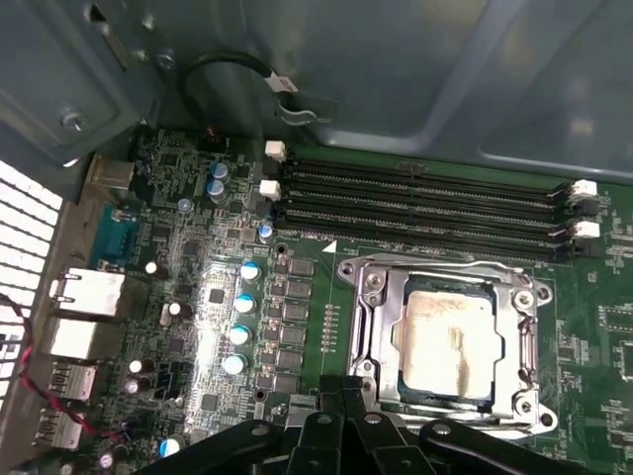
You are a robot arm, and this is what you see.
The camera is separated from the motherboard located at x=189, y=298 by 0.18 m.
Between point x=293, y=109 and point x=94, y=325, the lens is nearest to point x=94, y=325.
Seen from the camera, of point x=119, y=52 and the cpu cover located at x=381, y=341 the further one is the cpu cover located at x=381, y=341.
The distance of the motherboard located at x=189, y=298 from the cpu cover located at x=381, y=341 is about 0.09 m.
Depth-wise, point x=83, y=199 exceeds point x=454, y=21 by 0.04 m.
